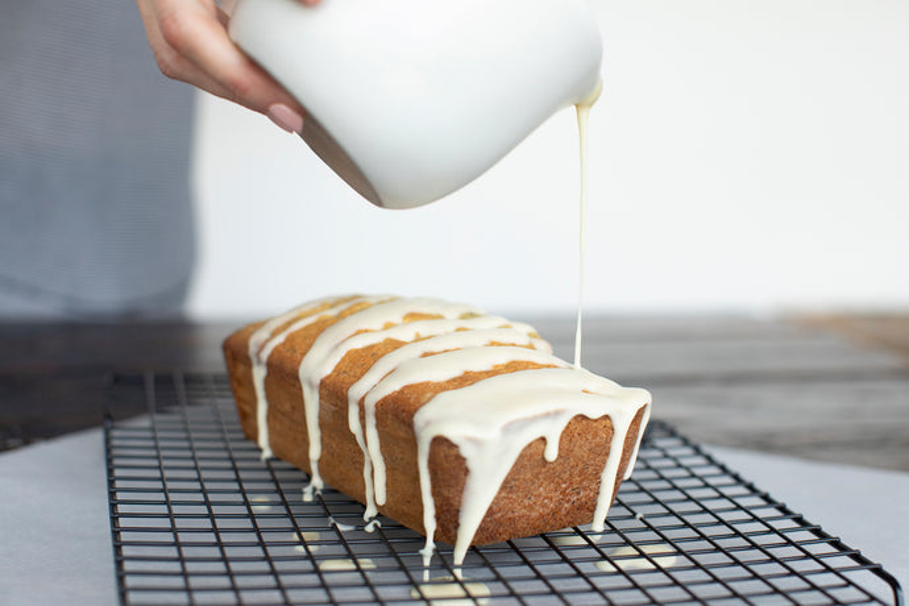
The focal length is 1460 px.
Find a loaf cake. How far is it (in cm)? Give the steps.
Location: (438, 418)
Opposite edges: (228, 362), (631, 465)
Size in the image = sqrt((631 - 228)^2 + (465 - 362)^2) = 416 px
True size: about 17.5 cm
Depth = focal length * true size / size in the image = 1460 * 17.5 / 416 = 61.4 cm
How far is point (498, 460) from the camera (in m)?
0.58
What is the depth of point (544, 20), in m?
0.55
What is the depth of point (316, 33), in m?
0.54
